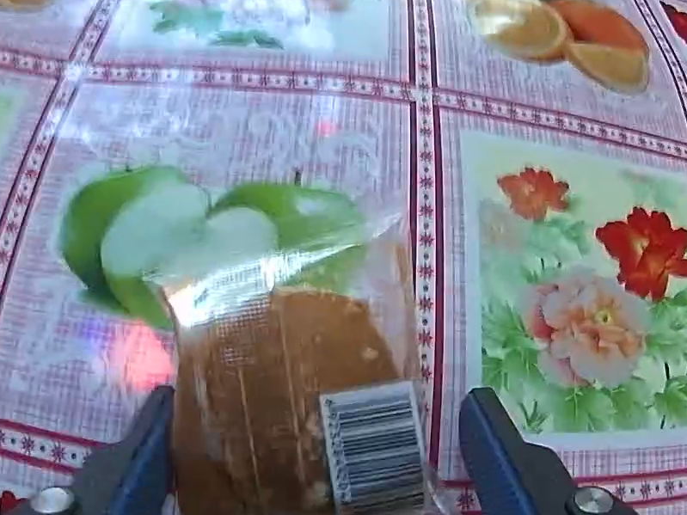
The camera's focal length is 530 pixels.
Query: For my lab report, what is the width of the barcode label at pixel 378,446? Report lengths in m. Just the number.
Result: 0.019
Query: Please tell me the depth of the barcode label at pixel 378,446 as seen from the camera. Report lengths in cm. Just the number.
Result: 9.9
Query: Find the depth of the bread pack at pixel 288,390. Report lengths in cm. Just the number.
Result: 10.1
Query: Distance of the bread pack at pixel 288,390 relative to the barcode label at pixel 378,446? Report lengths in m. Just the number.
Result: 0.021
